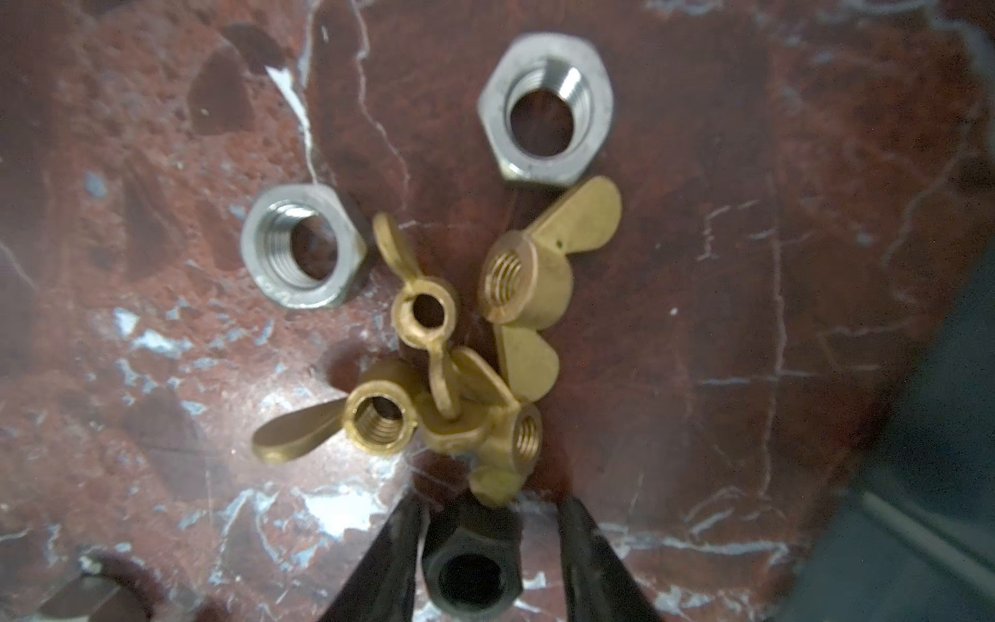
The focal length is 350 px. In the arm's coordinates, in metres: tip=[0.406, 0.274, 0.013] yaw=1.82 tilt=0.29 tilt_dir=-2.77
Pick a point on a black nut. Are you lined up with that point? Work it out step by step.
Black nut: pixel (473, 571)
Spot straight below the gripper: (481, 515)
Gap right in the image ≈ -0.002 m
Gap up in the image ≈ -0.011 m
Image right, in the arm's axes = (cos(yaw), sin(yaw)) = (cos(1.82), sin(1.82)) = (-0.247, 0.969)
Image up, in the arm's axes = (-sin(yaw), cos(yaw)) = (-0.969, -0.247)
Move = gap right × image right + gap up × image up = -0.002 × (-0.247, 0.969) + (-0.011) × (-0.969, -0.247) = (0.011, 0.001) m
Target = tip + move = (0.406, 0.274) + (0.011, 0.001) = (0.417, 0.275) m
Length of the move = √(0.011² + 0.001²) = 0.011 m
Lined up (within 0.02 m)? 0.011 < 0.02, so yes
